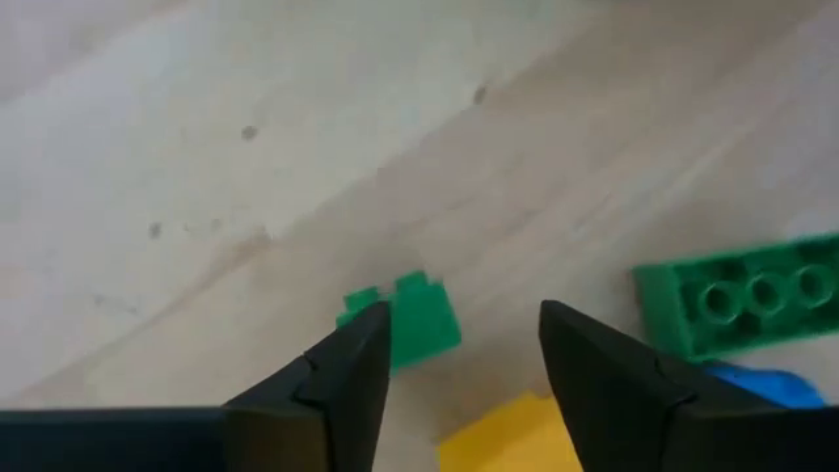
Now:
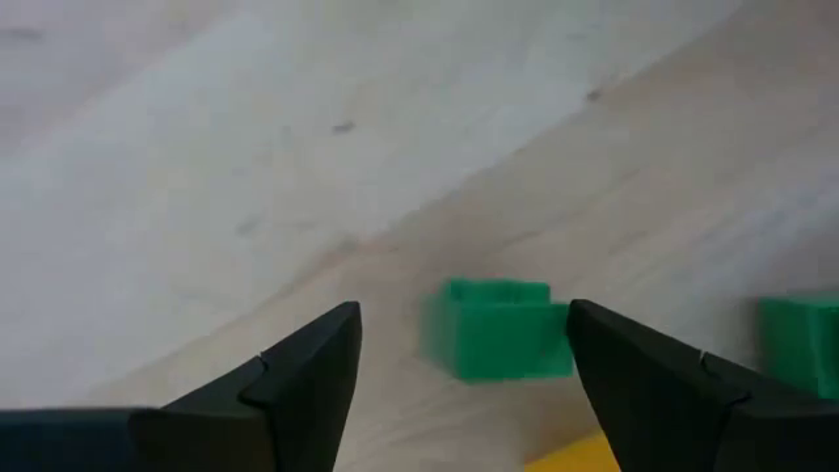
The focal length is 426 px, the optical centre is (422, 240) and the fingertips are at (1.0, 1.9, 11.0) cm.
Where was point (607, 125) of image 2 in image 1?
[492, 120]
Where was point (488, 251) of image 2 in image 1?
[388, 240]
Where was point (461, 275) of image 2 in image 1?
[364, 264]
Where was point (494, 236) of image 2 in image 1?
[394, 224]
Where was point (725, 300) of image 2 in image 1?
[606, 273]
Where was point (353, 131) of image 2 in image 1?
[255, 137]
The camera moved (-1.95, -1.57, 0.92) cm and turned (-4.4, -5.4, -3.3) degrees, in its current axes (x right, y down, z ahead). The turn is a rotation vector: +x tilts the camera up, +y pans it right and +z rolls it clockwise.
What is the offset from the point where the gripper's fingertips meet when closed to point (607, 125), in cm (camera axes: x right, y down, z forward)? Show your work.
Match in image 1: (492, 120)
Lens distortion: small
Without the rotation = (492, 120) rotated by (4.4, 5.4, 3.3) degrees = (544, 86)
Parallax in x = 544 - 607 = -63 px
Pixels from centre = 544 - 422 = 122 px
Depth = (focal length · move right - pixels from centre · move ahead) / parallax = (426 · (-1.95) - 122 · 0.92) / (-63) = (-830.7 - 112.24) / (-63) = -942.94 / (-63) = 15.0 cm
Right of the camera = (x - centre x) · depth / focal length = (607 - 422) · 15.0 / 426 = 6.5 cm
Down from the camera = (y - centre y) · depth / focal length = (125 - 240) · 15.0 / 426 = -4.0 cm
Offset = (right, down, depth) - fingertips = (6.5, -4.0, 15.0) - (1.0, 1.9, 11.0) = (5.5, -5.9, 4.0) cm
Would the fingertips close on that exact spot? no
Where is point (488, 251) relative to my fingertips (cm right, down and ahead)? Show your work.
Match in image 1: (388, 240)
Lens distortion: small
Without the rotation = (388, 240) rotated by (4.4, 5.4, 3.3) degrees = (429, 206)
Parallax in x = 429 - 488 = -59 px
Pixels from centre = 429 - 422 = 7 px
Depth = (focal length · move right - pixels from centre · move ahead) / parallax = (426 · (-1.95) - 7 · 0.92) / (-59) = (-830.7 - 6.44) / (-59) = -837.14 / (-59) = 14.2 cm
Right of the camera = (x - centre x) · depth / focal length = (488 - 422) · 14.2 / 426 = 2.2 cm
Down from the camera = (y - centre y) · depth / focal length = (251 - 240) · 14.2 / 426 = 0.4 cm
Offset = (right, down, depth) - fingertips = (2.2, 0.4, 14.2) - (1.0, 1.9, 11.0) = (1.2, -1.5, 3.2) cm
Would the fingertips close on that exact spot? no
